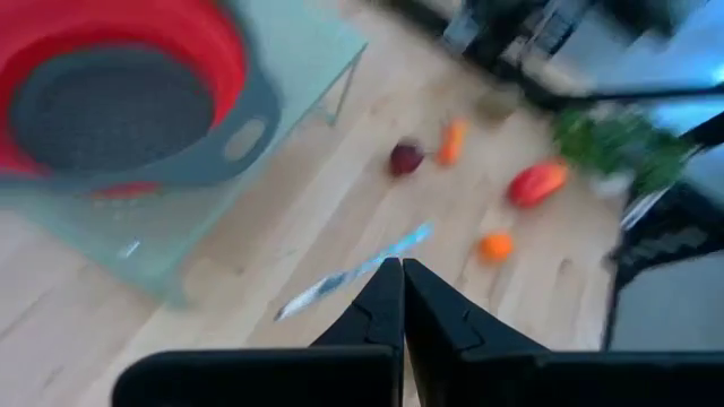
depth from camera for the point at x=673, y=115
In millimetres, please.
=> 588 mm.
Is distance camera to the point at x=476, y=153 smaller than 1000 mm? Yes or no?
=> Yes.
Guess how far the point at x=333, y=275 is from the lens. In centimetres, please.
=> 44.5 cm.
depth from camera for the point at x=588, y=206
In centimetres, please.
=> 62.7 cm.
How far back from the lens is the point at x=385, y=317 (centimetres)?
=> 6.9 cm.
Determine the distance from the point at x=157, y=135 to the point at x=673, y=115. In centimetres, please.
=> 73.6 cm.
